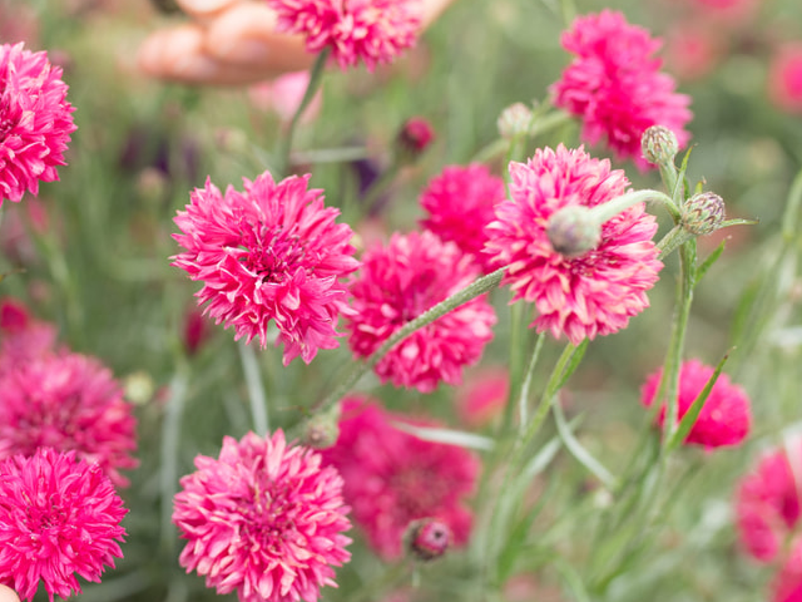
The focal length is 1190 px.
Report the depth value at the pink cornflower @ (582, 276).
27.5 cm
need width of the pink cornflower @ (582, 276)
3.7 cm
